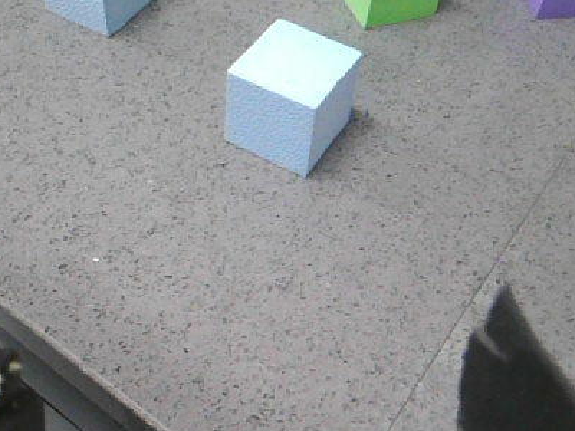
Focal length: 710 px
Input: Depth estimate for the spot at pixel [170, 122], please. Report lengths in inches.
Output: 18.0 in.
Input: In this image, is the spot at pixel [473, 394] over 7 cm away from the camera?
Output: Yes.
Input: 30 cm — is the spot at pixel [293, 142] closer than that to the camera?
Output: No.
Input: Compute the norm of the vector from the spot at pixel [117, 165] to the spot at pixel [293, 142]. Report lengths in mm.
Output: 110 mm.
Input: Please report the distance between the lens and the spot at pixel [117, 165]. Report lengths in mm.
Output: 431 mm.
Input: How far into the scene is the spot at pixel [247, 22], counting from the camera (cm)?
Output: 52.9 cm.
